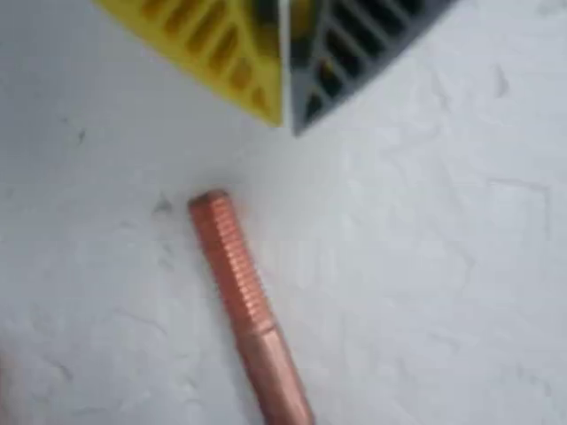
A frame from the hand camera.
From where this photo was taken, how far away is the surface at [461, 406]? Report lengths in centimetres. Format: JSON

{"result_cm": 16.2}

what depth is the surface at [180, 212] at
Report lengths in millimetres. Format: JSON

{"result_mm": 177}

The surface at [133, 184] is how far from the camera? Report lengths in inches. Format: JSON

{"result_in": 7.1}

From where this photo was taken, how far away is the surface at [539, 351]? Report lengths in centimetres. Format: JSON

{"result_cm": 16.6}

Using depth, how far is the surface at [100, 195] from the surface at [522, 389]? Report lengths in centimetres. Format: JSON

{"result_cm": 19.4}

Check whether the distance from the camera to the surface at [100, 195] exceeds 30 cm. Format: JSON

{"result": false}

